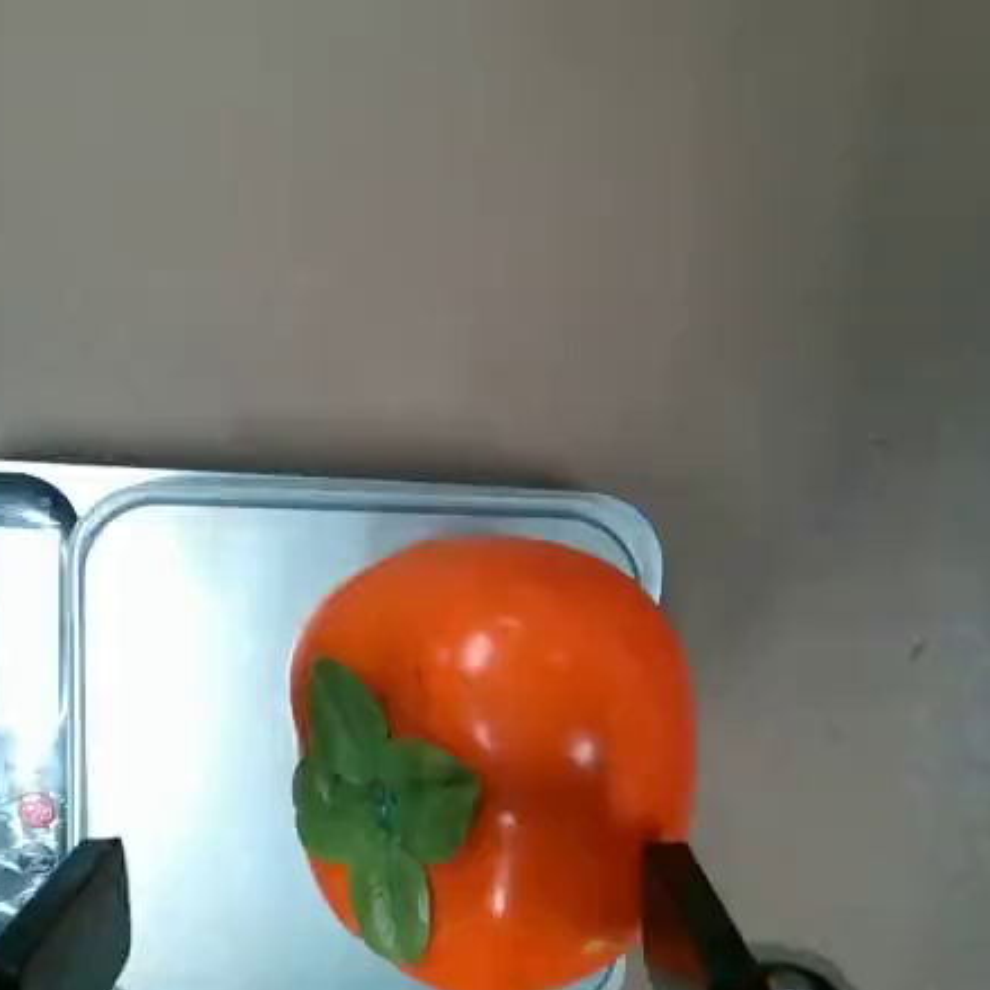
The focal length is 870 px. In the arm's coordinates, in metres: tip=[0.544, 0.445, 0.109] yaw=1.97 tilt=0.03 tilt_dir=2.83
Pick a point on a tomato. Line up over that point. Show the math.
Tomato: pixel (493, 754)
Going straight down, the gripper lands at: (391, 848)
Offset right in the picture ≈ 0.017 m
Offset up in the picture ≈ 0.022 m
Picture right, in the arm's axes = (cos(yaw), sin(yaw)) = (cos(1.97), sin(1.97)) = (-0.389, 0.921)
Picture up, in the arm's axes = (-sin(yaw), cos(yaw)) = (-0.921, -0.389)
Move = offset right × picture right + offset up × picture up = 0.017 × (-0.389, 0.921) + 0.022 × (-0.921, -0.389) = (-0.027, 0.007) m
New position = tip + move = (0.544, 0.445) + (-0.027, 0.007) = (0.517, 0.452) m
Length of the move = √((-0.027)² + 0.007²) = 0.028 m
Lined up already (within 0.02 m)? 0.028 ≥ 0.02, so no
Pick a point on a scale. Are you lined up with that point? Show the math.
Scale: pixel (169, 745)
Going straight down, the gripper lands at: (391, 848)
Offset right in the picture ≈ -0.060 m
Offset up in the picture ≈ -0.003 m
Picture right, in the arm's axes = (cos(yaw), sin(yaw)) = (cos(1.97), sin(1.97)) = (-0.389, 0.921)
Picture up, in the arm's axes = (-sin(yaw), cos(yaw)) = (-0.921, -0.389)
Move = offset right × picture right + offset up × picture up = -0.060 × (-0.389, 0.921) + (-0.003) × (-0.921, -0.389) = (0.026, -0.054) m
New position = tip + move = (0.544, 0.445) + (0.026, -0.054) = (0.570, 0.391) m
Length of the move = √(0.026² + (-0.054)²) = 0.060 m
Lined up (within 0.02 m)? 0.060 ≥ 0.02, so no
